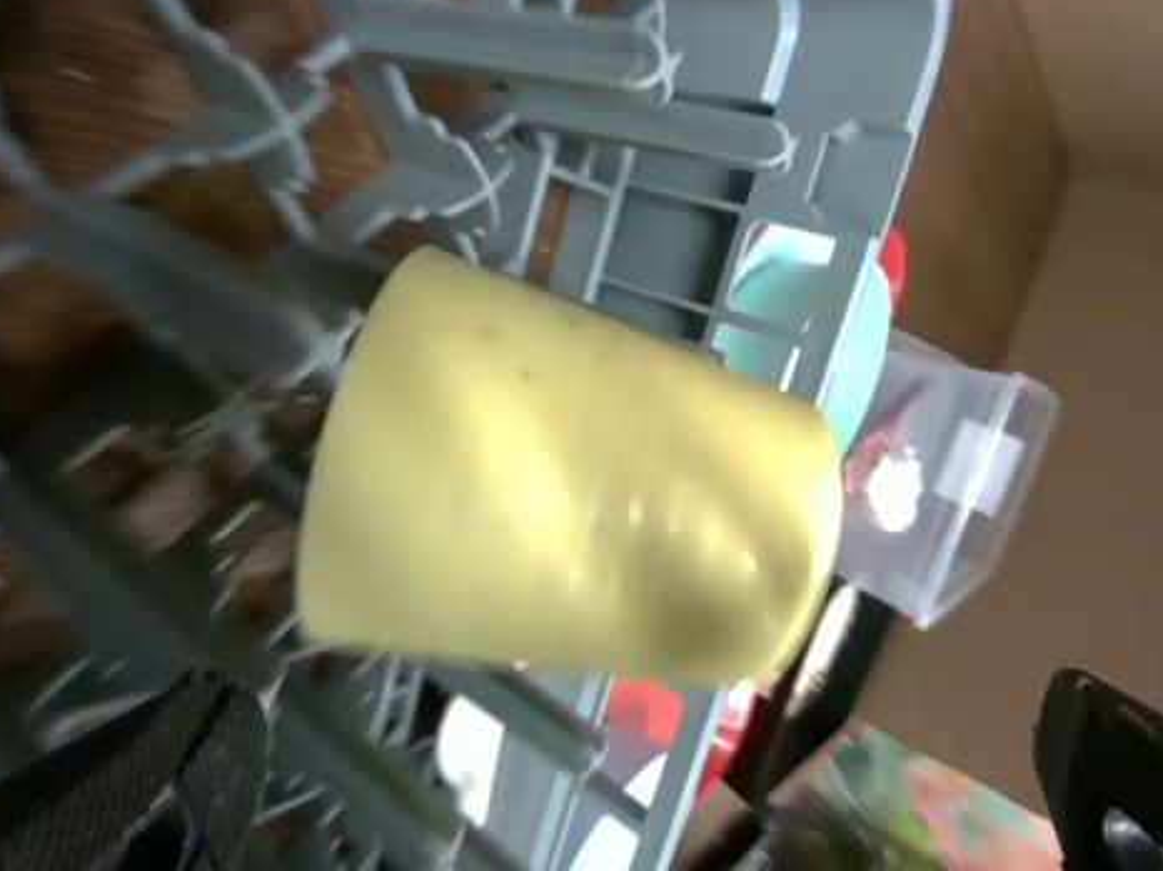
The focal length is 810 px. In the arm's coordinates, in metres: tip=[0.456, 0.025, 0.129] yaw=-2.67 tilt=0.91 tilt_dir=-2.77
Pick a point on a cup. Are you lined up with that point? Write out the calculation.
Cup: pixel (562, 472)
Going straight down, the gripper lands at: (341, 515)
Error right in the image ≈ 0.025 m
Error up in the image ≈ 0.007 m
Image right, in the arm's axes = (cos(yaw), sin(yaw)) = (cos(-2.67), sin(-2.67)) = (-0.891, -0.454)
Image up, in the arm's axes = (-sin(yaw), cos(yaw)) = (0.454, -0.891)
Move = error right × image right + error up × image up = 0.025 × (-0.891, -0.454) + 0.007 × (0.454, -0.891) = (-0.019, -0.018) m
Goal = tip + move = (0.456, 0.025) + (-0.019, -0.018) = (0.437, 0.007) m
Distance to move = √((-0.019)² + (-0.018)²) = 0.026 m
Lined up (within 0.02 m)? 0.026 ≥ 0.02, so no
